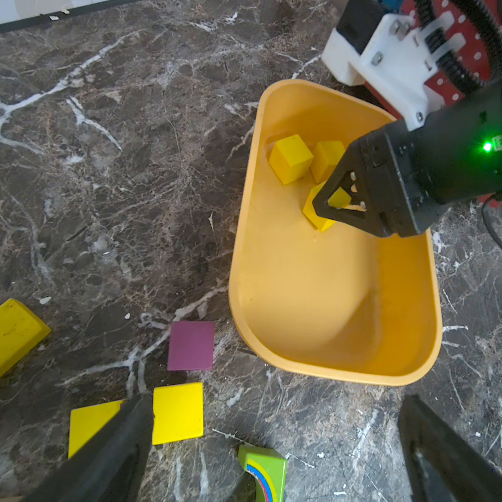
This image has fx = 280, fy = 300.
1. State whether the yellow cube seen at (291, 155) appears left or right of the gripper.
right
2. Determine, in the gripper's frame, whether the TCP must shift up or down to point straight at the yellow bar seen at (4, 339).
down
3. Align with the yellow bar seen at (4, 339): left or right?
left
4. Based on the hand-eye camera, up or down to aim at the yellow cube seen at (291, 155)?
up
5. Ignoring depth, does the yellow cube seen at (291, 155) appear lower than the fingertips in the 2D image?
no
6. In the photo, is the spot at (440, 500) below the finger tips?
yes
